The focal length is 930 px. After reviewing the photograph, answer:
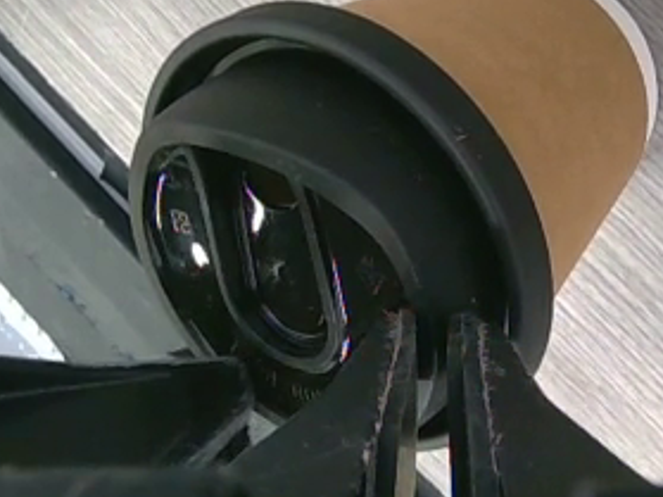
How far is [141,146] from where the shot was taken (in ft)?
0.537

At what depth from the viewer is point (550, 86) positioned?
159mm

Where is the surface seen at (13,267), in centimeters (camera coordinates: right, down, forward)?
(-15.0, 0.9, 46.7)

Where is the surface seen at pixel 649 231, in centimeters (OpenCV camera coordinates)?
(8.2, -0.4, 23.1)

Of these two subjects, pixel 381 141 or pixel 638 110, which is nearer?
pixel 381 141

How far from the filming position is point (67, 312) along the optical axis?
456 mm

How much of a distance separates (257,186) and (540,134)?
48mm

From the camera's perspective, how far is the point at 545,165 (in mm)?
150

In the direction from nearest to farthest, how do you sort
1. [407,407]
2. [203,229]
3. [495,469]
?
[495,469], [407,407], [203,229]

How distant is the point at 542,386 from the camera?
0.282 m

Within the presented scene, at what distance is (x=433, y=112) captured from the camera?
0.139 metres

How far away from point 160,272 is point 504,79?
7.7cm

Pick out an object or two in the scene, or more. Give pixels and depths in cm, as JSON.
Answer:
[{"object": "lid", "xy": [319, 217], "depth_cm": 15.1}, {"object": "cup", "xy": [528, 96], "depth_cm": 15.2}]

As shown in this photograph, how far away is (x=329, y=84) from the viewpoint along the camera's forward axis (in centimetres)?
14.5

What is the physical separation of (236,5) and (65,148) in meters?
0.152

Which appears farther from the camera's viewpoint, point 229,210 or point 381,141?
point 229,210

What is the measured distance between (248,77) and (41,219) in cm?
30.3

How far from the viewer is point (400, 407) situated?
116 mm
